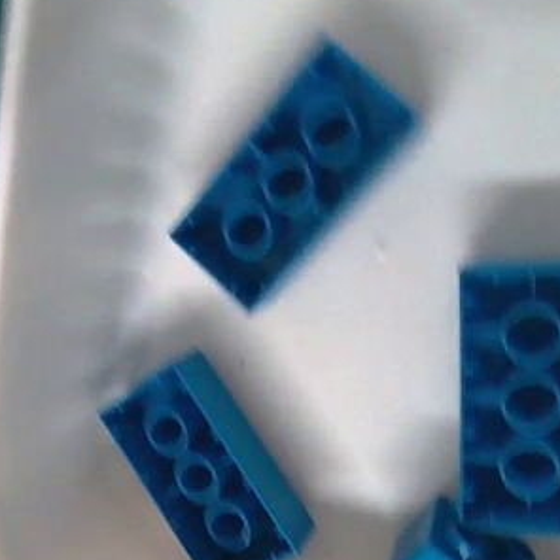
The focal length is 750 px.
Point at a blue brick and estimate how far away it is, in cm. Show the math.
Pixel: (337, 125)
Edge pixels: (212, 274), (375, 80)
Apparent span = √((375 - 212)² + (274 - 80)²) = 253 px
True span ≈ 6.2 cm
Distance = focal length · true span / apparent span = 750 · 6.2 / 253 = 18.4 cm
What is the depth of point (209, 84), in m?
0.204
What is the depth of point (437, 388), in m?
0.200
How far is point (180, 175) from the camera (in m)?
0.218
